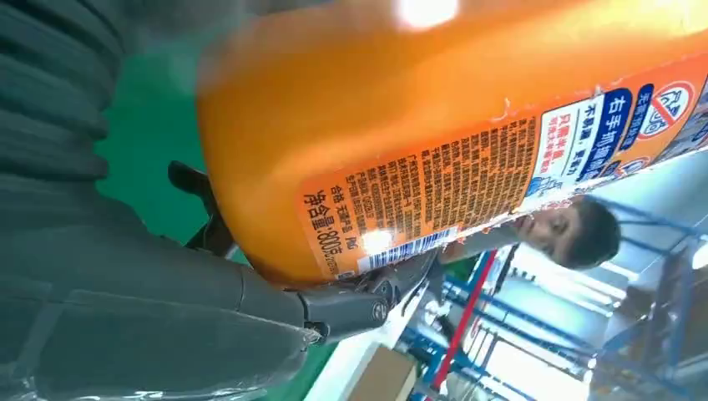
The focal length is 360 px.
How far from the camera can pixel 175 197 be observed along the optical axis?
0.996 ft

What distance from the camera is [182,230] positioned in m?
0.323

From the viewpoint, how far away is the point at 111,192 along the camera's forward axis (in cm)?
25.6
